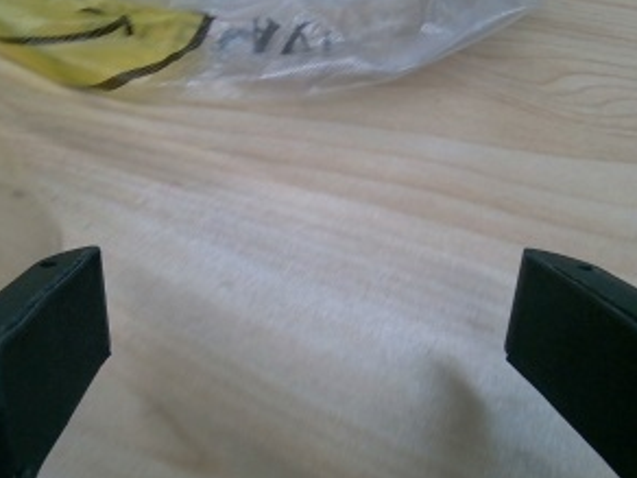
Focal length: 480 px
Prompt: Which sits further from the lens, pixel x=11, y=269 or the bag at x=262, y=25?
Response: the bag at x=262, y=25

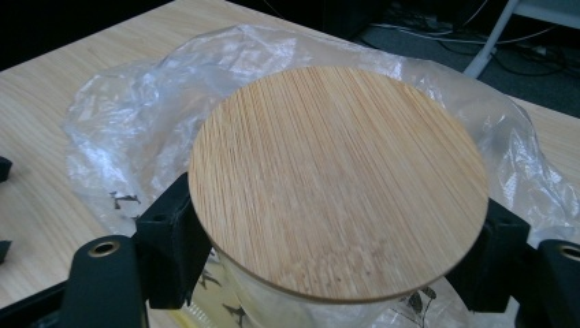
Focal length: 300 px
Prompt: Which sits further from the lens, the round bamboo lid at x=338, y=179 or the bag at x=125, y=123?
Response: the bag

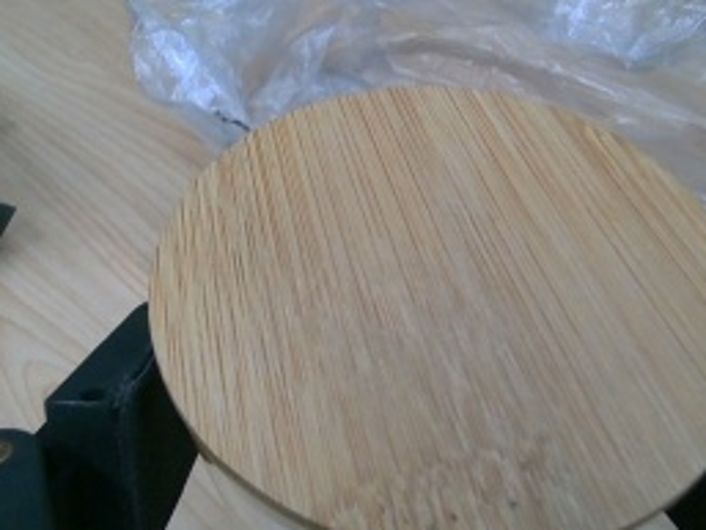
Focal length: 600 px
Prompt: Which sits further from the lens, the plastic bag at x=597, y=39 or pixel x=380, y=223?
Response: the plastic bag at x=597, y=39

